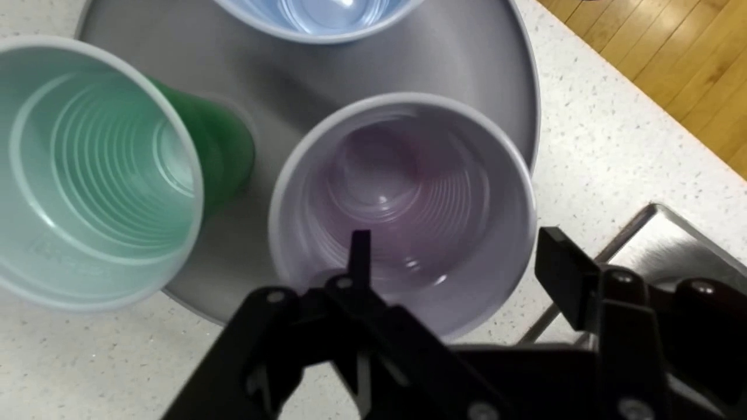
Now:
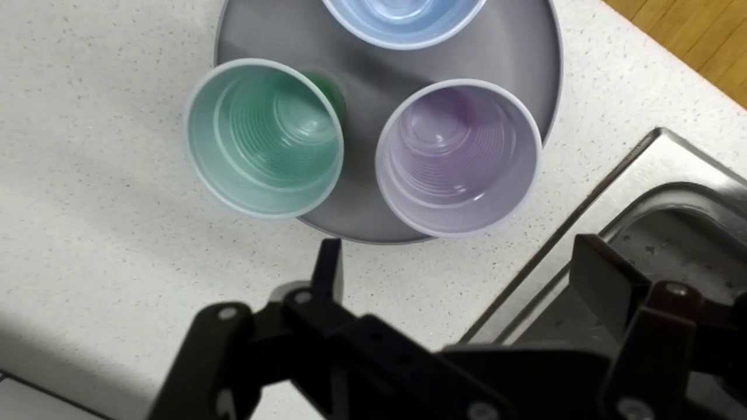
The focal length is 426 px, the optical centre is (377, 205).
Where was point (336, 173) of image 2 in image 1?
[189, 240]
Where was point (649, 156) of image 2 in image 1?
[643, 239]
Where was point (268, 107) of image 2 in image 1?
[144, 142]
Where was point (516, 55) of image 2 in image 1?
[480, 100]
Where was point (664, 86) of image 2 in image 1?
[659, 153]
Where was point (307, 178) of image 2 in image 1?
[172, 244]
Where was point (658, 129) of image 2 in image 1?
[653, 206]
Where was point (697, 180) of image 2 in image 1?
[700, 272]
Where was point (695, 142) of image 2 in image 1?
[697, 224]
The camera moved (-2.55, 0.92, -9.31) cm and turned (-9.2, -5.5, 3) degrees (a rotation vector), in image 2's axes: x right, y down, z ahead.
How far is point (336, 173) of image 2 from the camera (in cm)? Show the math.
In image 1: (189, 240)
Lens distortion: small
Corrected for the turn = (189, 240) rotated by (9.2, 5.5, -3) degrees = (237, 180)
Parallax in x = 237 - 336 = -99 px
Pixels from centre = 237 - 377 = -140 px
Depth = (focal length × move right - pixels from centre × move ahead) / parallax = (426 × (-2.55) - (-140) × (-9.31)) / (-99) = (-1086.3 - 1303.4) / (-99) = -2389.7 / (-99) = 24.1 cm
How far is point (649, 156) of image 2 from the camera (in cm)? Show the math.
In image 1: (643, 239)
Lens distortion: small
Corrected for the turn = (643, 239) rotated by (9.2, 5.5, -3) degrees = (704, 154)
Parallax in x = 704 - 649 = 55 px
Pixels from centre = 704 - 377 = 327 px
Depth = (focal length × move right - pixels from centre × move ahead) / parallax = (426 × (-2.55) - 327 × (-9.31)) / 55 = (-1086.3 - (-3044.37)) / 55 = 1958.07 / 55 = 35.6 cm
